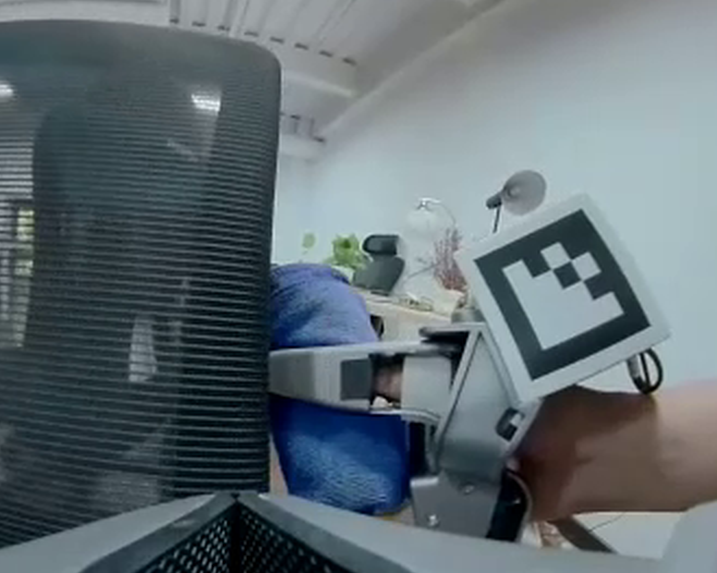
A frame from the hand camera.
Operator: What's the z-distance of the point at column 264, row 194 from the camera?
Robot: Around 18 cm
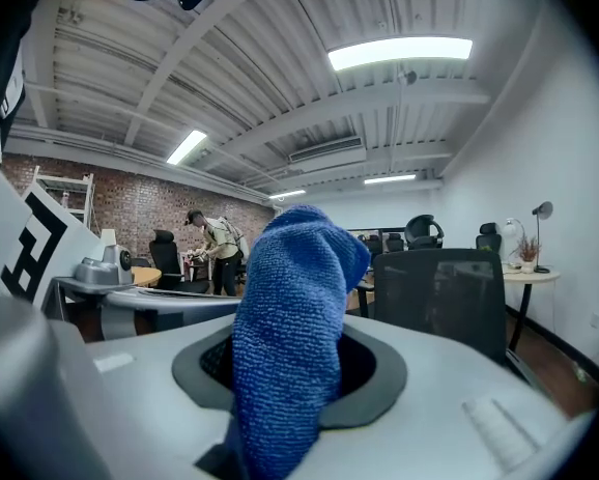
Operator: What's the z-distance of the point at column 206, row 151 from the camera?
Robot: Around 205 cm
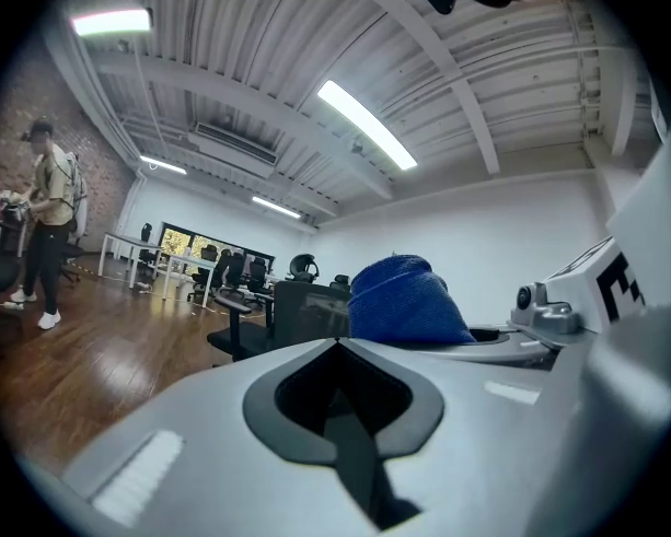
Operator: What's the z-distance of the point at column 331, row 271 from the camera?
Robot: Around 389 cm
